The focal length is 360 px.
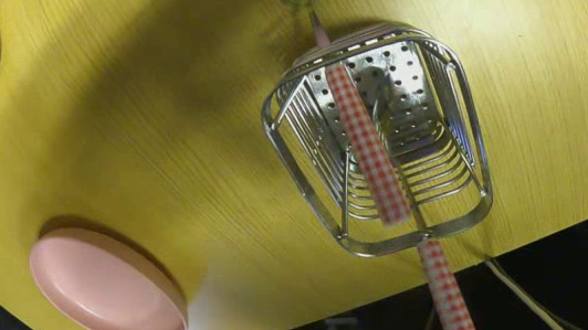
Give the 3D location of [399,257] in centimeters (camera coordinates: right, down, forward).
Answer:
(9.1, 9.3, 29.7)

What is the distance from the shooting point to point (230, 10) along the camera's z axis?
20.8 centimetres

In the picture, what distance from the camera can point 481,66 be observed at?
0.203m

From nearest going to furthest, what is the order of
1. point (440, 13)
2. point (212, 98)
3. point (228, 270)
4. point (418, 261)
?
point (440, 13), point (212, 98), point (418, 261), point (228, 270)

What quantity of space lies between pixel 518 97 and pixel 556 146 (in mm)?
58

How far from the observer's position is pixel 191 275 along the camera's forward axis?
1.136 feet

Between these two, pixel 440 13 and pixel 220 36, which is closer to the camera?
pixel 440 13

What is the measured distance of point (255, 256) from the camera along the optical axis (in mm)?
319

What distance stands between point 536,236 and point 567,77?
0.567 feet

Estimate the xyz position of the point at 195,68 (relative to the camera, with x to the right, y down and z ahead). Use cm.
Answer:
(-7.0, -7.6, 23.2)

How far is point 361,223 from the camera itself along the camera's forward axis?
28.5 cm

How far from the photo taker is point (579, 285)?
0.339 metres

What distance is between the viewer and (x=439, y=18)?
192mm

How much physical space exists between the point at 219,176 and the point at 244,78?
88 millimetres

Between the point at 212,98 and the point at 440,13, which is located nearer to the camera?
the point at 440,13

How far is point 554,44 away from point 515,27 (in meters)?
0.031

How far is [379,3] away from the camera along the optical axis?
0.636 ft
